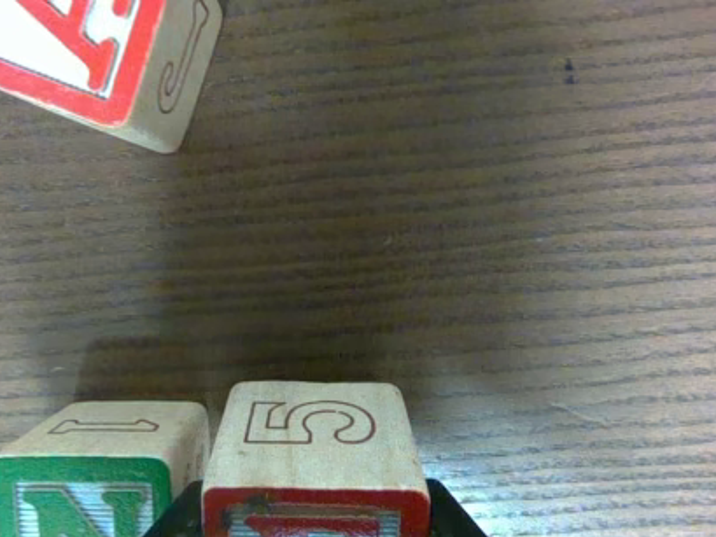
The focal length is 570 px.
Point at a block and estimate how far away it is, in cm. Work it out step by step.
Pixel: (312, 488)
Opposite edges: (203, 505), (428, 505)
Apparent size = 428 - 203 = 225 px
Actual size ~ 2.9 cm
Distance = focal length * actual size / apparent size = 570 * 2.9 / 225 = 7.3 cm
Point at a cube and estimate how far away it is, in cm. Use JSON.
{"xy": [102, 60], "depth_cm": 8.1}
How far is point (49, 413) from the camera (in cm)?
12.1
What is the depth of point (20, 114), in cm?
11.2
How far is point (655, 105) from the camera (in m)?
0.11
